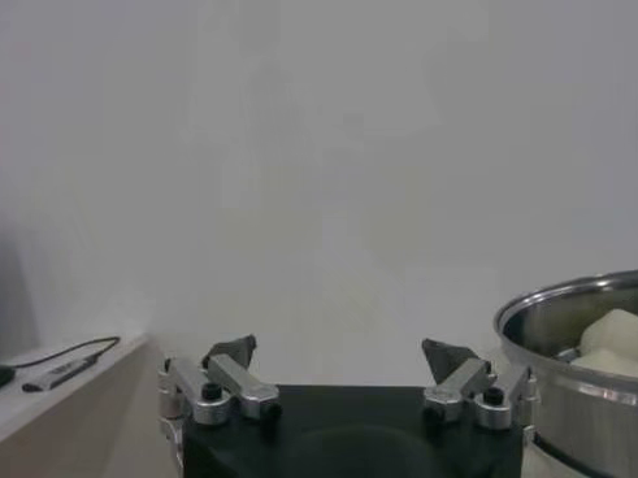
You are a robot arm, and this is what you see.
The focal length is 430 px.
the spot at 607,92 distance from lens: 60.9 cm
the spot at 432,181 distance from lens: 64.6 cm
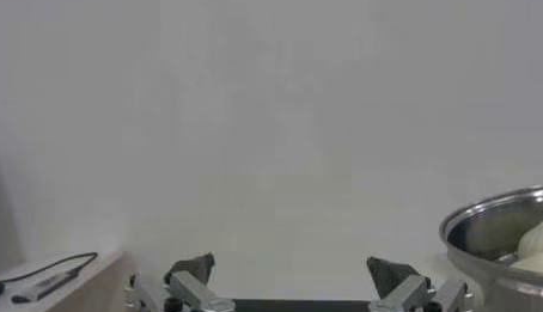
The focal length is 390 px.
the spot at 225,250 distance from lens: 69.7 cm
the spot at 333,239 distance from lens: 67.8 cm
